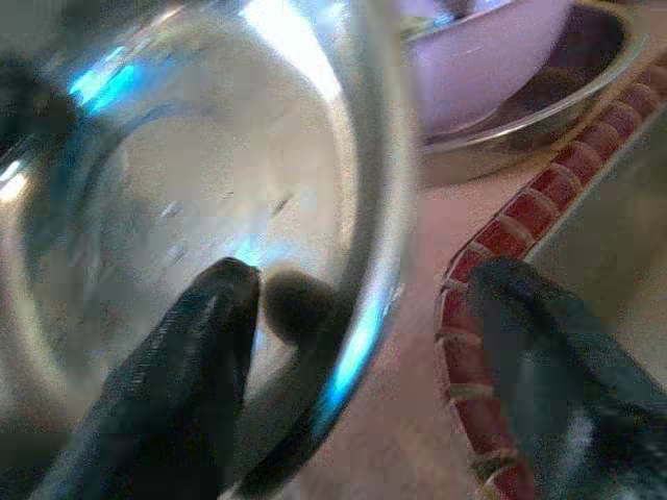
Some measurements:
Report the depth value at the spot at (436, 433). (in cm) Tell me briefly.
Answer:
Estimated at 11.6 cm.
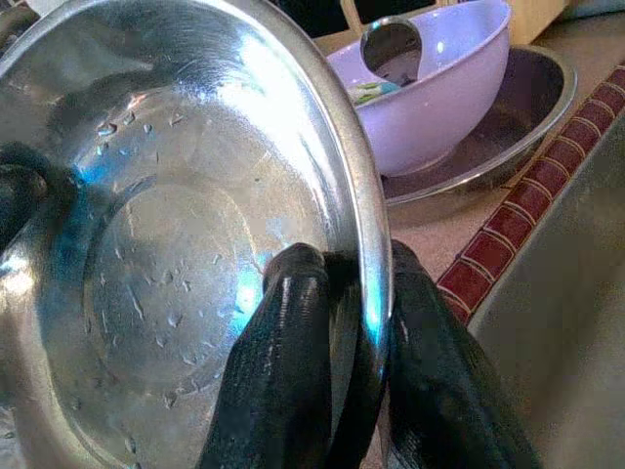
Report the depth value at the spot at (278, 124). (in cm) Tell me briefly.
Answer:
Estimated at 10.9 cm.
